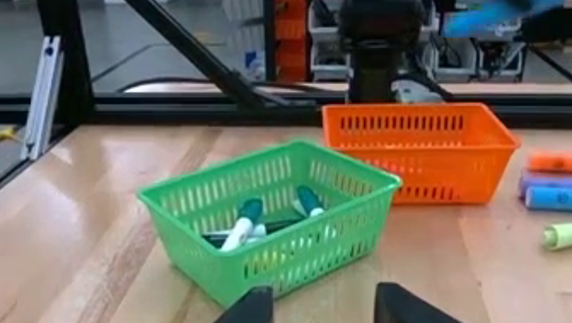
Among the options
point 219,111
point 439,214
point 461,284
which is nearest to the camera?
point 461,284

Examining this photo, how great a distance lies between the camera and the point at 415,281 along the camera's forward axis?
36.7 centimetres

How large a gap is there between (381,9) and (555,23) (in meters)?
2.004

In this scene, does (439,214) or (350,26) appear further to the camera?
(350,26)

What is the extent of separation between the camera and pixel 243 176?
1.389ft

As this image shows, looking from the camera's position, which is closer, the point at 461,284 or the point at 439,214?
the point at 461,284

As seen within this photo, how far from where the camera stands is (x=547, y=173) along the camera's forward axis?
503 mm

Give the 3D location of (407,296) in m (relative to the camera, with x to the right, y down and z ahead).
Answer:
(0.022, 0.024, 0.099)

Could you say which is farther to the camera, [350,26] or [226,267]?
[350,26]

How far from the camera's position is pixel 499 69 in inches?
86.92

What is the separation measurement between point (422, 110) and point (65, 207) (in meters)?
0.337

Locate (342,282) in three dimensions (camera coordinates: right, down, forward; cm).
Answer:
(3.8, 8.1, 36.7)

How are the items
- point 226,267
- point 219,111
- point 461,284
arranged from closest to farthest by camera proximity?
point 226,267, point 461,284, point 219,111

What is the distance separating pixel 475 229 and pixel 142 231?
0.260 meters

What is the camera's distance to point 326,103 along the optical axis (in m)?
0.662

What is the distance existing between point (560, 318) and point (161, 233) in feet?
0.830

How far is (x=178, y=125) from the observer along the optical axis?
666 millimetres

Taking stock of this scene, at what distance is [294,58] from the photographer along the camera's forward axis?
262.0 centimetres

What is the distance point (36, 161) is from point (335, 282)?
0.373 metres

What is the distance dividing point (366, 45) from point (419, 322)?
54.7 cm

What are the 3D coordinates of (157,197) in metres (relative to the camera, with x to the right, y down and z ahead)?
(-0.087, 0.025, 0.375)

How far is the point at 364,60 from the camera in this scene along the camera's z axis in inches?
24.38

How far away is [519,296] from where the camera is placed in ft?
1.144
